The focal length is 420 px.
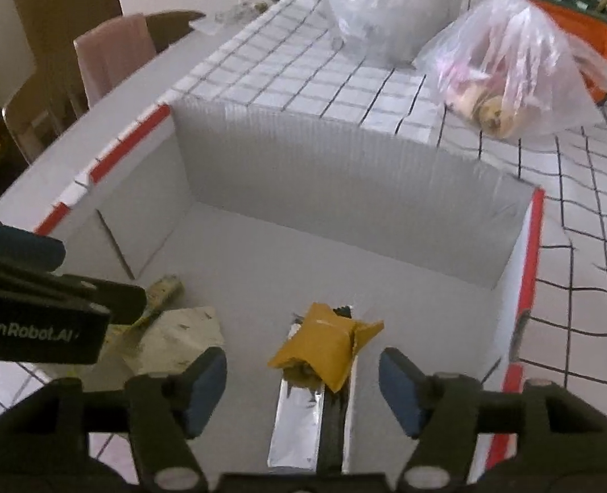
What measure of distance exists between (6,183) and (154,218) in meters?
1.877

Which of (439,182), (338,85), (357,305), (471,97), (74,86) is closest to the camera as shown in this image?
(439,182)

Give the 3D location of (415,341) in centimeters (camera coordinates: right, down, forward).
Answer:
(7.7, 6.6, 28.3)

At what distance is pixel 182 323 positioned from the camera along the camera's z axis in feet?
0.847

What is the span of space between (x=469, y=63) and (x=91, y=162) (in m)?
0.439

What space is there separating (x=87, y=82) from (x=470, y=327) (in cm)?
78.5

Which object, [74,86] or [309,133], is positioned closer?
[309,133]

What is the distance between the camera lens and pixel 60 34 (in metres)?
1.841

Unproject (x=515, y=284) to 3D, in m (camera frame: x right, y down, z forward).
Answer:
(0.117, 0.020, 0.213)

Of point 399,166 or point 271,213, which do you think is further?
point 271,213

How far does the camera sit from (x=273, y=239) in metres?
0.350

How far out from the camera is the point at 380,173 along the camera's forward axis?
0.277 meters

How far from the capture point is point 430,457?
61mm

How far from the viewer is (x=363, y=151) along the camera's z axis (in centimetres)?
27.2

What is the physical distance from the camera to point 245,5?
74.2 centimetres

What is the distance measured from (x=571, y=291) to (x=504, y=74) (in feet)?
0.782

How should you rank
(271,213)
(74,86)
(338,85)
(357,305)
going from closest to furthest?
(357,305) < (271,213) < (338,85) < (74,86)

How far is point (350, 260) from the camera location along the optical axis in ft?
1.084

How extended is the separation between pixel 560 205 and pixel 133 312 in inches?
14.99

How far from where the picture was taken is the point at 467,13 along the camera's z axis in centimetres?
40.0

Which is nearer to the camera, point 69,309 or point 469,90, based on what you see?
point 69,309

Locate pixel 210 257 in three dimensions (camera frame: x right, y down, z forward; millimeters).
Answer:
(-76, 9, 342)

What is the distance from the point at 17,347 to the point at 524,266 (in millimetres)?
218
